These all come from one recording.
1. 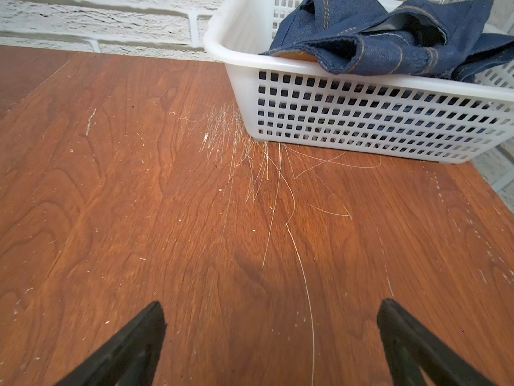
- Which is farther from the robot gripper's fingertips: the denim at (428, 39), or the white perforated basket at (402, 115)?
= denim
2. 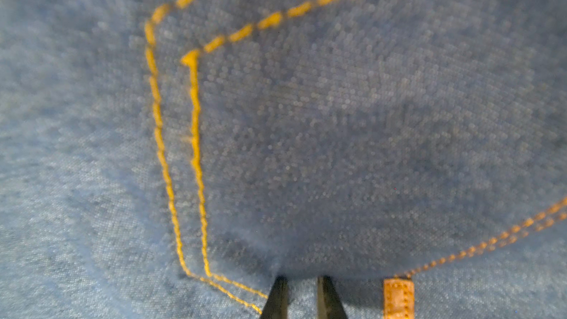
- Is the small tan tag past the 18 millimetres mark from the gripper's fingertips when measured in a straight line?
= Yes.
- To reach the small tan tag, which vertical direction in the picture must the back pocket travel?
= down
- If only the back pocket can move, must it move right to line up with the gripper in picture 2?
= No.
